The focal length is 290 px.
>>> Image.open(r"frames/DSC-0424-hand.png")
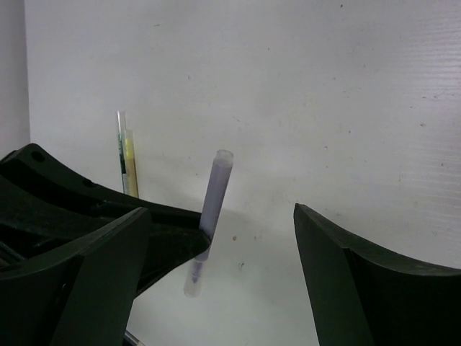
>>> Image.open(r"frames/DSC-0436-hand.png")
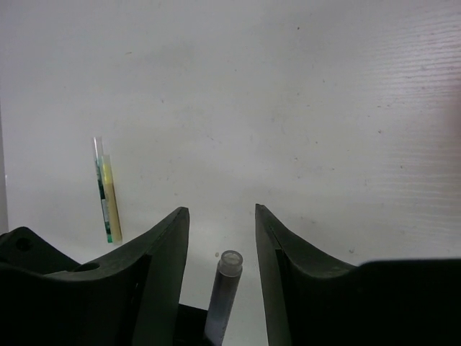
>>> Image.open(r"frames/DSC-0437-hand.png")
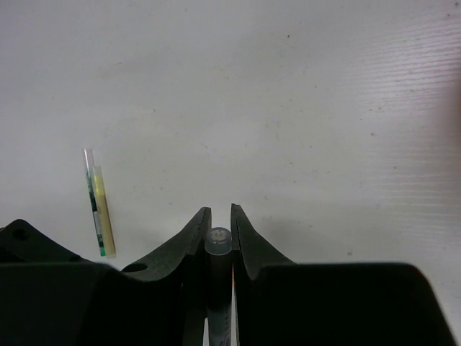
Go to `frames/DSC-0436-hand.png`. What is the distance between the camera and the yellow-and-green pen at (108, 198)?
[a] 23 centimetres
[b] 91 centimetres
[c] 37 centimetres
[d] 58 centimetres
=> c
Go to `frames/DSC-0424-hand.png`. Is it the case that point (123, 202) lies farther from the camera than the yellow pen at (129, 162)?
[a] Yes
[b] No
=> b
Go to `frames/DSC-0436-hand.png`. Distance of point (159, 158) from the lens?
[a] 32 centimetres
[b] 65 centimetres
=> a
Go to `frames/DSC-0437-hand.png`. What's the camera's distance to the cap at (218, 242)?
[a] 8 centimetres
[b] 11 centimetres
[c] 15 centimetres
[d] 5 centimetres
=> b
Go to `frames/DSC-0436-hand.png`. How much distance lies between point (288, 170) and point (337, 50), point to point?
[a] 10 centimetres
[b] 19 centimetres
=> a
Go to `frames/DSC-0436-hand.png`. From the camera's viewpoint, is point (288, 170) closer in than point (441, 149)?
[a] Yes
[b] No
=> b
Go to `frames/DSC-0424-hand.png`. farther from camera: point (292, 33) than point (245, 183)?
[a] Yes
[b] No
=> b
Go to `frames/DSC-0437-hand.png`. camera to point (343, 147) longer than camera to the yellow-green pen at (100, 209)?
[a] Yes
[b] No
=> b
